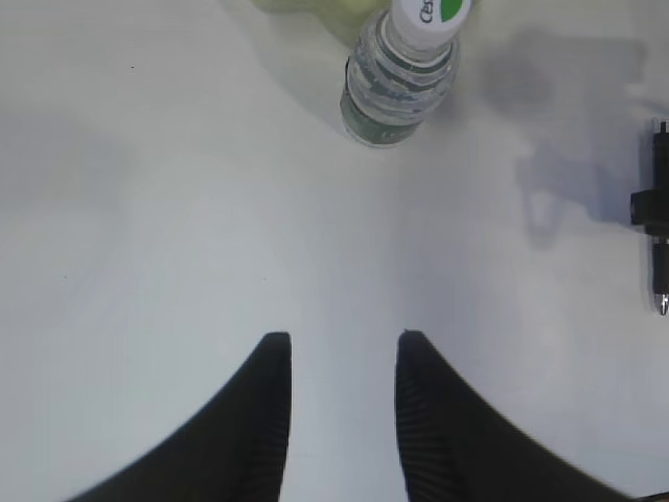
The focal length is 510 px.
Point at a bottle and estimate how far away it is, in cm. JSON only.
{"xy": [402, 63], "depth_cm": 25.3}
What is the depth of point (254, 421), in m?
0.080
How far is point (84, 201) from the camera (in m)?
0.384
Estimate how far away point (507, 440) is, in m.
0.075
